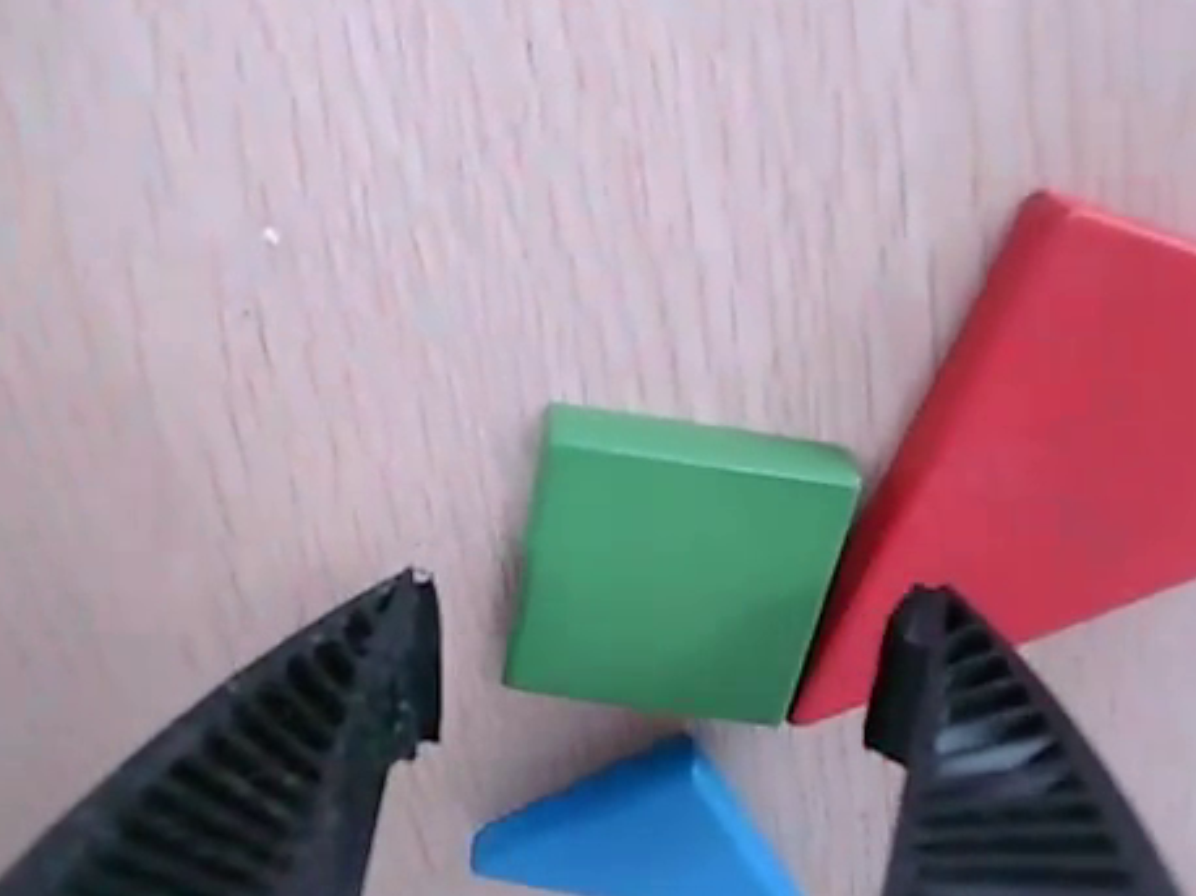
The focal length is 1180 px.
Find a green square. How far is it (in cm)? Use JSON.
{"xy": [682, 562], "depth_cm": 13.7}
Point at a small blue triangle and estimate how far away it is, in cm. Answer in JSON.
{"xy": [651, 839], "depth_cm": 15.6}
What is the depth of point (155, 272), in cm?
13.1
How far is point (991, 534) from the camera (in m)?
0.136
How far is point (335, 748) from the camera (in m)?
0.103
